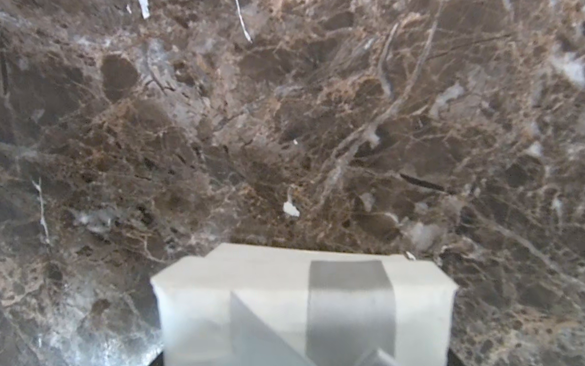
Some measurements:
From this vantage point, how far off is point (550, 327) in inches? Leave out the unit.
5.0
From this vantage point, how far off is point (99, 103) in inches? Leave out the unit.
5.5
From this vantage point, how far off is point (480, 103) in inches? Leave out the unit.
5.0
